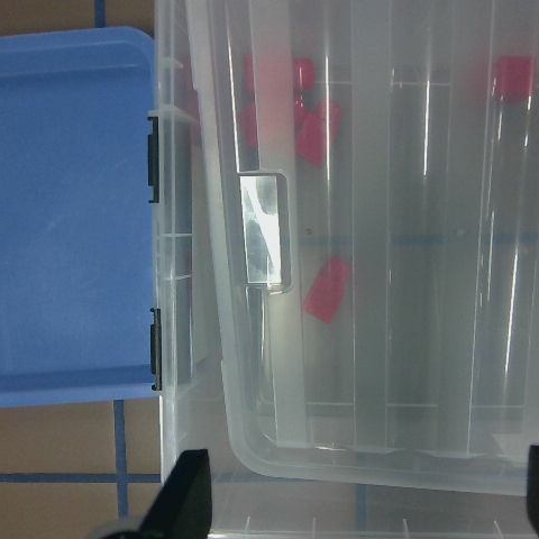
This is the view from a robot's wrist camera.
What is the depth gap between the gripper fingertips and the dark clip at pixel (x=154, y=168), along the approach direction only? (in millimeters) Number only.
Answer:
169
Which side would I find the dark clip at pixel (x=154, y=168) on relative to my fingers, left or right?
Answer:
left
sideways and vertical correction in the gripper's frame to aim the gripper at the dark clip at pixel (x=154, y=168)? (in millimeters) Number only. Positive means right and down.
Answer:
[-117, -103]
